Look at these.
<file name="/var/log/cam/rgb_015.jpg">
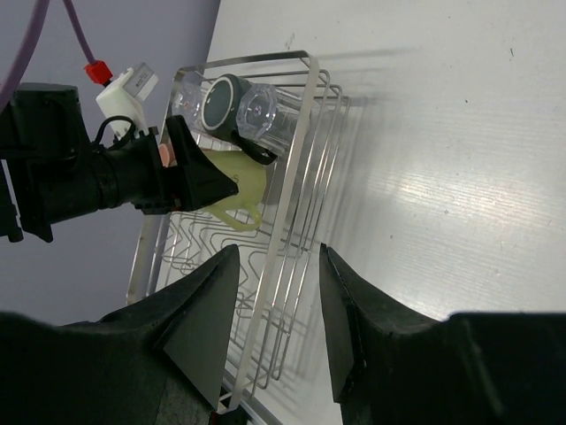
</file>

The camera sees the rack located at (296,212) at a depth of 0.482 m.
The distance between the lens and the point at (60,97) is 0.272 m.
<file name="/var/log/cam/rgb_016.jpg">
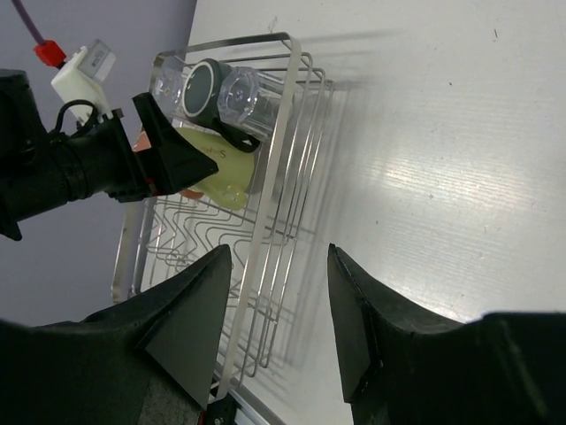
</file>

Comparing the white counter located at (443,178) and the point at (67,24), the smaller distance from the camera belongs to the white counter located at (443,178).
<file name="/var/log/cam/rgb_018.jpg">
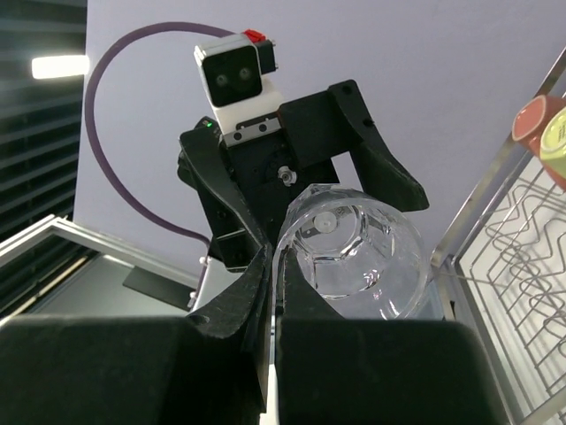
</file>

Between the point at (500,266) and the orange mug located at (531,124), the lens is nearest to the orange mug located at (531,124).
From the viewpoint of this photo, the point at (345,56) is 0.607 m away.
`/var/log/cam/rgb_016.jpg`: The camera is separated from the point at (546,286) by 0.275 m.
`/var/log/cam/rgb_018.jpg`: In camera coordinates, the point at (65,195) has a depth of 3.054 m.
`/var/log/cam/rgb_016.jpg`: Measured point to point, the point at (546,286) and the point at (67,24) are 0.757 m apart.
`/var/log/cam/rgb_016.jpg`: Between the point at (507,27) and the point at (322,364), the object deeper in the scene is the point at (322,364).
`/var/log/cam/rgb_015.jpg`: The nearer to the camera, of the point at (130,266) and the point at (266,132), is the point at (266,132).
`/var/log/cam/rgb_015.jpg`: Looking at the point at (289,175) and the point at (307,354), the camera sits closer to the point at (289,175).
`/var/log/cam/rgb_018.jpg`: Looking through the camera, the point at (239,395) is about 0.062 m away.
